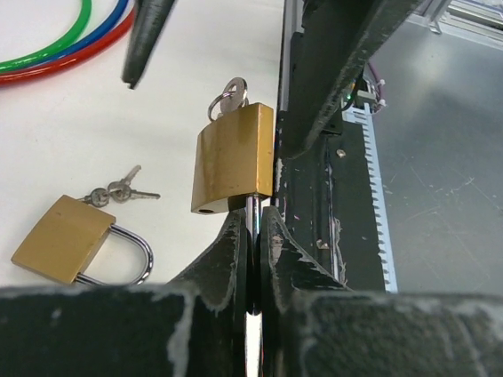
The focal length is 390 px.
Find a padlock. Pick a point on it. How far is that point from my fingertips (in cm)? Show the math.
Where the fingertips would meet: at (256, 213), depth ≈ 14.9 cm
Padlock: at (235, 140), depth ≈ 12.8 cm
Forward = object depth - fingertip depth = 12.8 - 14.9 = -2.1 cm
Right of the fingertips ≈ -0.7 cm
Down from the fingertips ≈ -2.7 cm
Straight-line distance = sqrt(forward^2 + right^2 + down^2) = sqrt((-2.1)^2 + (-0.7)^2 + (-2.7)^2) = 3.5 cm
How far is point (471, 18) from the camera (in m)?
0.82
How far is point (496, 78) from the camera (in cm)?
68.7
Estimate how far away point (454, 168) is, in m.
0.51
